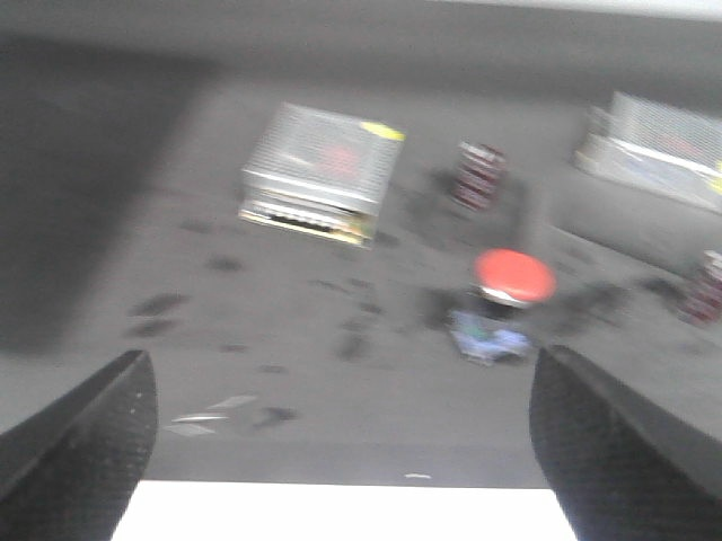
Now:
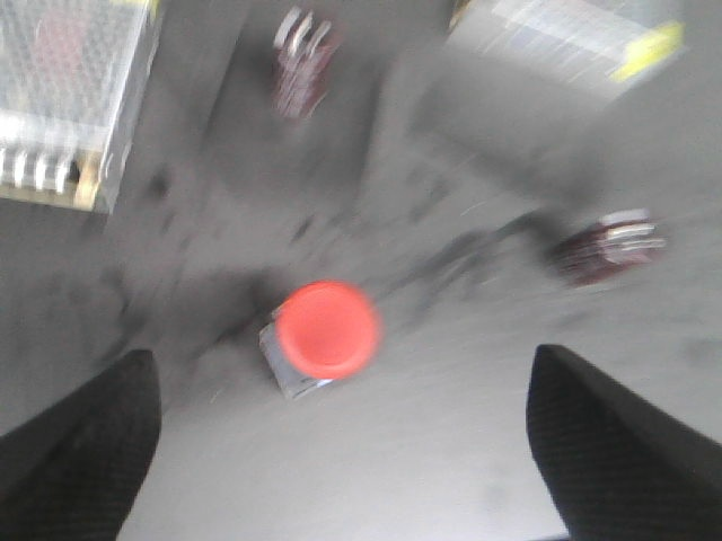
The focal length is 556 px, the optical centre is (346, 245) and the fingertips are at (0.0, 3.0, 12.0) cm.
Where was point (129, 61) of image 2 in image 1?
[389, 168]
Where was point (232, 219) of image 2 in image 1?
[435, 261]
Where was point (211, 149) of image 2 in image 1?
[420, 226]
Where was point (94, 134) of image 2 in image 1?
[366, 204]
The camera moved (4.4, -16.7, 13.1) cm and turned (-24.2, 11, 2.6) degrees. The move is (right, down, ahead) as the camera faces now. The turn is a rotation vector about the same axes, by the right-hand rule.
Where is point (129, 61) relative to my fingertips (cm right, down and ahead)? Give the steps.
Match in image 1: (389, 168)
Lens distortion: small
With the camera's turn undone = (389, 168) rotated by (24.2, -11, -2.6) degrees = (268, -105)
Shift in y = -105 - 61 = -166 px
Pixels from centre = -105 - 245 = -350 px
Depth = (focal length · move down - pixels from centre · move ahead) / shift = (556 · (-16.7) - (-350) · 13.1) / (-166) = (-9285.2 - (-4585)) / (-166) = -4700.2 / (-166) = 28.3 cm
Right of the camera = (x - centre x) · depth / focal length = (129 - 346) · 28.3 / 556 = -11.0 cm
Down from the camera = (y - centre y) · depth / focal length = (61 - 245) · 28.3 / 556 = -9.4 cm
From the fingertips = (right, down, depth) - fingertips = (-11.0, -9.4, 28.3) - (0.0, 3.0, 12.0) = (-11.0, -12.4, 16.3) cm
Would the fingertips close on that exact spot? no
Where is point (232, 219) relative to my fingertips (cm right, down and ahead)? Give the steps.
Match in image 1: (435, 261)
Lens distortion: small
With the camera's turn undone = (435, 261) rotated by (24.2, -11, -2.6) degrees = (324, 13)
Shift in y = 13 - 219 = -206 px
Pixels from centre = 13 - 245 = -232 px
Depth = (focal length · move down - pixels from centre · move ahead) / shift = (556 · (-16.7) - (-232) · 13.1) / (-206) = (-9285.2 - (-3039.2)) / (-206) = -6246 / (-206) = 30.3 cm
Right of the camera = (x - centre x) · depth / focal length = (232 - 346) · 30.3 / 556 = -6.2 cm
Down from the camera = (y - centre y) · depth / focal length = (219 - 245) · 30.3 / 556 = -1.4 cm
From the fingertips = (right, down, depth) - fingertips = (-6.2, -1.4, 30.3) - (0.0, 3.0, 12.0) = (-6.2, -4.4, 18.3) cm
Would the fingertips close on that exact spot? no
